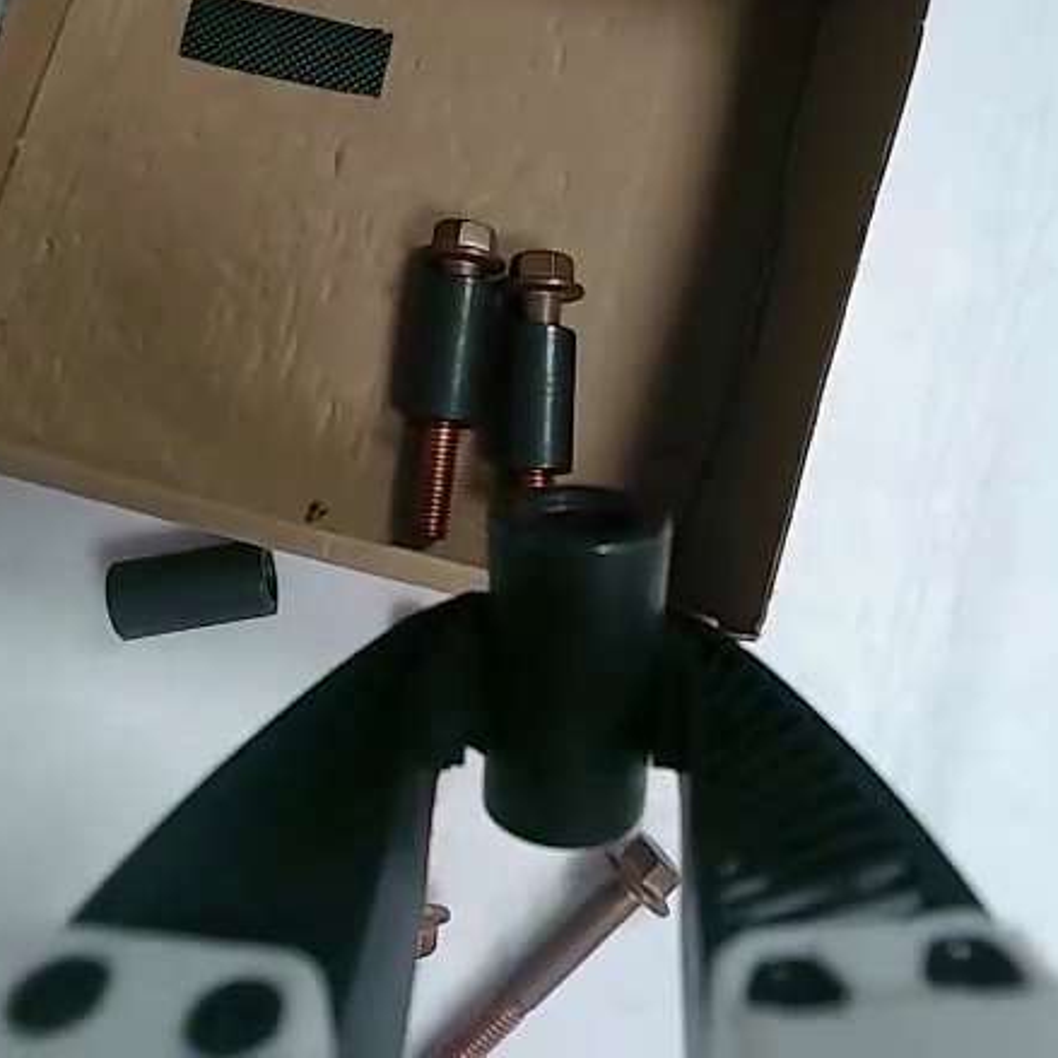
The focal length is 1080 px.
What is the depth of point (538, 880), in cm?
25.1
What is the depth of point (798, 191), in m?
0.262
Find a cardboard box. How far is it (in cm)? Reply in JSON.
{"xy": [153, 266], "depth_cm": 25.8}
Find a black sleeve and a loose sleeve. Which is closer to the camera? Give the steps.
Black sleeve: at (574, 601), depth ≈ 12.3 cm
Loose sleeve: at (189, 596), depth ≈ 23.7 cm
Compare the depths: 12.3 < 23.7
Closer to the camera: black sleeve
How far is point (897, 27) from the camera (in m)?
0.230
